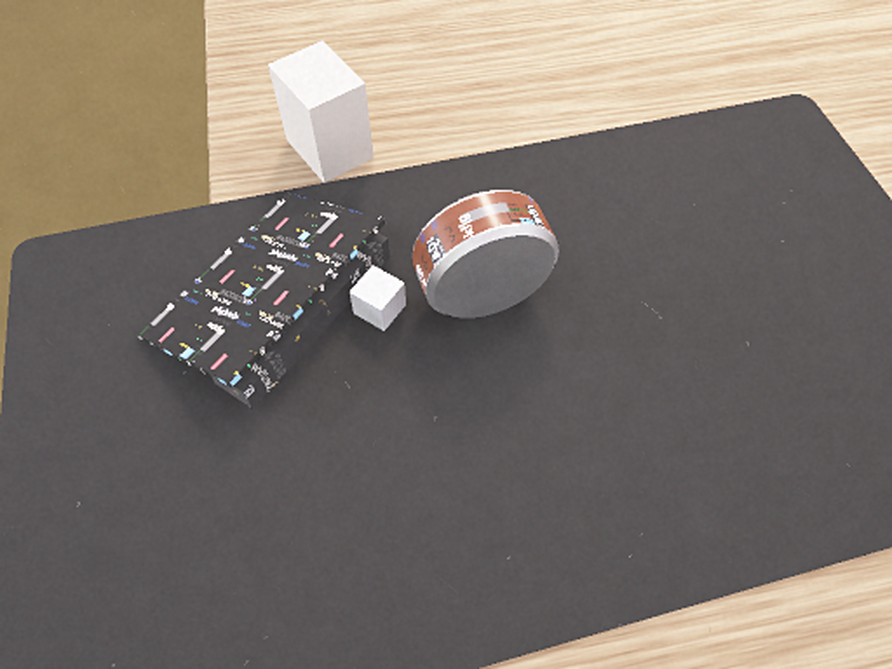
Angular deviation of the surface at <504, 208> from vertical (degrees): 77
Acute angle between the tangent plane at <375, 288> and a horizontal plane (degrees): 0
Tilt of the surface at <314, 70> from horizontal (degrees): 0
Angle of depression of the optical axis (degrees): 59
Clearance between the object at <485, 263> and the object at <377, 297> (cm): 1.0
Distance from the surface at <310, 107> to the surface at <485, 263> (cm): 16.5
